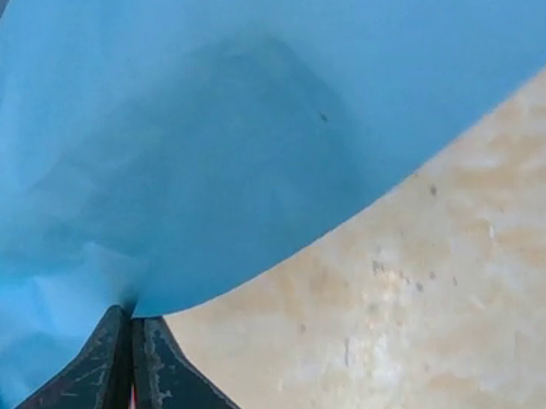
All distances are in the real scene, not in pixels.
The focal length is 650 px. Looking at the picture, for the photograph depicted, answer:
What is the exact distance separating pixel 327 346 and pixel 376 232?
55 millimetres

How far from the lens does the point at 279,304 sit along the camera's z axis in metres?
0.297

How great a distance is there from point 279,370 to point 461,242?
3.85 inches

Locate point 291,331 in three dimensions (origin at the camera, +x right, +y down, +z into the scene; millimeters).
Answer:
(7, 57, 297)

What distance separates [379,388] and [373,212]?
7.8 centimetres

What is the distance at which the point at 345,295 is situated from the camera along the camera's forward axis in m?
0.300

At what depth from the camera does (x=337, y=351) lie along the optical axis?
0.298 metres

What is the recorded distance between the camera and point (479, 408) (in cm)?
30.2

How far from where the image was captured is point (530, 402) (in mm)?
304

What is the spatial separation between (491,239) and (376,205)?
0.051 meters

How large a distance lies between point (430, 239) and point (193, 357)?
0.118m

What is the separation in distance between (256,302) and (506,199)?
118mm

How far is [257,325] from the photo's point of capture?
11.64 inches

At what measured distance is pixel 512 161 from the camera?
308 millimetres

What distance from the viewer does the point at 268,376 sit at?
0.968ft

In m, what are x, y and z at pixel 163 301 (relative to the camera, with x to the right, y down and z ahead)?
(-0.026, 0.023, 0.150)

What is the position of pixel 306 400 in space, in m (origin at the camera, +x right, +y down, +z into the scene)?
(0.014, 0.088, 0.296)

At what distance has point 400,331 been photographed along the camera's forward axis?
30.1cm
